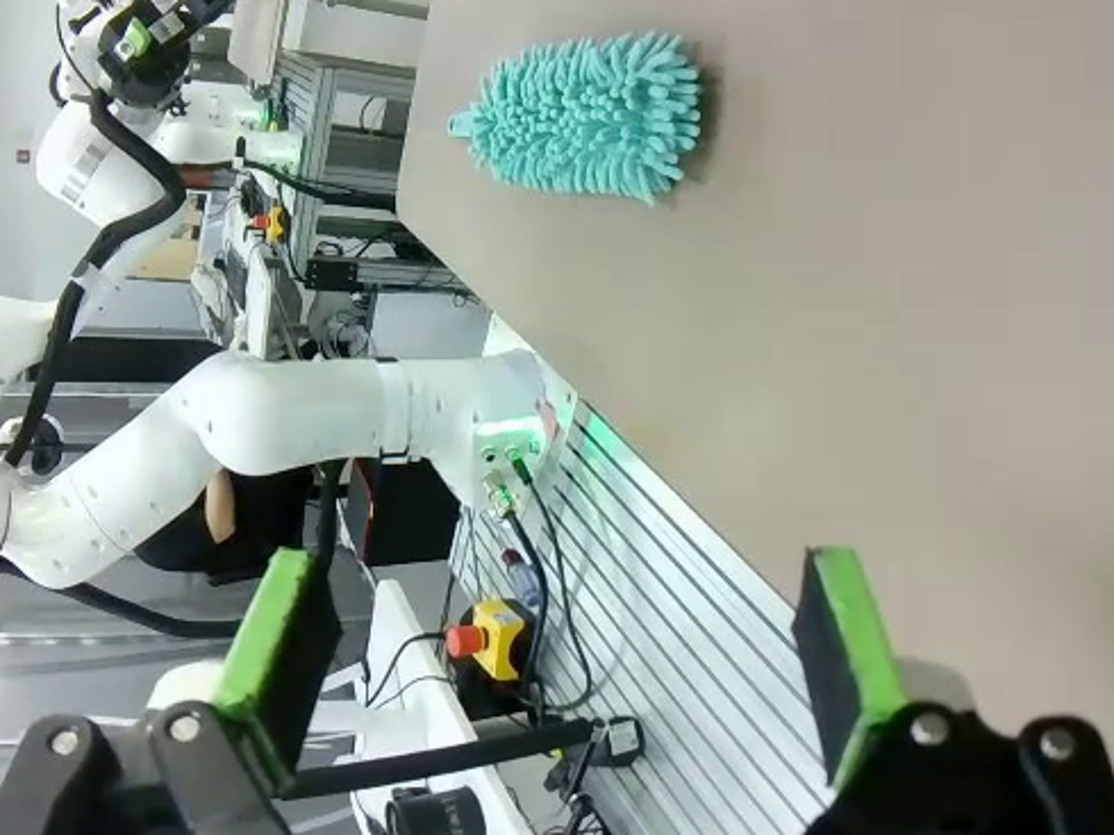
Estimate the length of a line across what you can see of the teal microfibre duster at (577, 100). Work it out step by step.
Actual span ≈ 11.3 cm
Edges: (567, 191), (585, 40)
Span in the image = √((585 − 567)² + (191 − 40)²) = 152 px
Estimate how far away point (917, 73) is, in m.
0.355
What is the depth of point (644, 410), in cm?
55.7
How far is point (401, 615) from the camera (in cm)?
110.1
